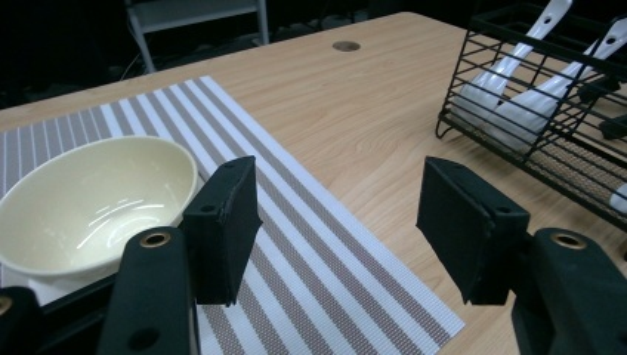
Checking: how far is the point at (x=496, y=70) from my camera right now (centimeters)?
Approximately 30.1 cm
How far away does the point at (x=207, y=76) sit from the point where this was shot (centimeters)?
Approximately 48.0 cm
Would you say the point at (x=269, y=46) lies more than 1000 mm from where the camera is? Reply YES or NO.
NO
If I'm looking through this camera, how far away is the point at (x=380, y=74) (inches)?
Approximately 18.9 in
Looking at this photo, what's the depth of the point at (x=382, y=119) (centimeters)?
Approximately 39.4 cm
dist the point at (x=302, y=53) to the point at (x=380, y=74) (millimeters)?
Approximately 144 mm
